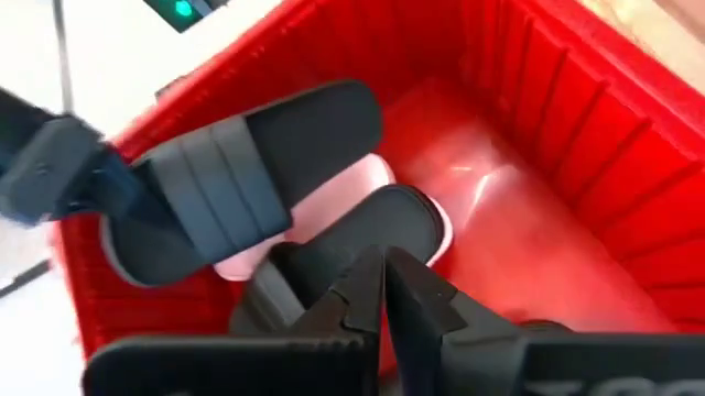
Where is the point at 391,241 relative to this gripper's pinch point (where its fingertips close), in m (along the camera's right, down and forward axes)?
(0.023, 0.018, 0.217)

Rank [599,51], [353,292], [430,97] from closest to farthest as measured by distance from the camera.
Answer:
[353,292]
[599,51]
[430,97]

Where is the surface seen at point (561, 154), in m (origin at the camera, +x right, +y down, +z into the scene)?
(0.182, -0.041, 0.313)

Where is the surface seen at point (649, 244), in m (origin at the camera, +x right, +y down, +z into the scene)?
(0.231, 0.034, 0.277)

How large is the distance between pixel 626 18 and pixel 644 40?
0.114ft

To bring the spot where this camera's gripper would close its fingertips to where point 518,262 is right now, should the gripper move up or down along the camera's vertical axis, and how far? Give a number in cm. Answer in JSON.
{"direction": "down", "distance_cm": 4.5}

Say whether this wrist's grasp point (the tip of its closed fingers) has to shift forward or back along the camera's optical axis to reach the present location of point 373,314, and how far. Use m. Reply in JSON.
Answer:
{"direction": "back", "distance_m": 0.046}

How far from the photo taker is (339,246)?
1.109ft

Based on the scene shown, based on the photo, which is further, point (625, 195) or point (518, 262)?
point (518, 262)

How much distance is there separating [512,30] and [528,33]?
18 mm

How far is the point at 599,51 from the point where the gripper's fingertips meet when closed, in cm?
19.3

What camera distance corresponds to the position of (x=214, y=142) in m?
0.20

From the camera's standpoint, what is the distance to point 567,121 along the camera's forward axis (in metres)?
0.27

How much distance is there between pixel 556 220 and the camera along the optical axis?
37.2 centimetres

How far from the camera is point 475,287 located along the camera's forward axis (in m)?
0.38

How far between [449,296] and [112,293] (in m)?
0.34

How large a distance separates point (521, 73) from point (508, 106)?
65 millimetres

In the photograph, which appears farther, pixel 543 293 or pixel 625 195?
pixel 543 293

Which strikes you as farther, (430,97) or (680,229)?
(430,97)

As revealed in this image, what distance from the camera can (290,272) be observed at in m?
0.34

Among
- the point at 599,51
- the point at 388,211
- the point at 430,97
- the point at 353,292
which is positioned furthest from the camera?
the point at 430,97

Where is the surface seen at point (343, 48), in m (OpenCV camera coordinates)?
(-0.012, -0.152, 0.353)

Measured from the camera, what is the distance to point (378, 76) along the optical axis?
16.14 inches

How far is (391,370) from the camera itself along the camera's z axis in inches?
14.23

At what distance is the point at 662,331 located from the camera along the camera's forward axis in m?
0.32

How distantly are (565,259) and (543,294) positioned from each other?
1.68 inches
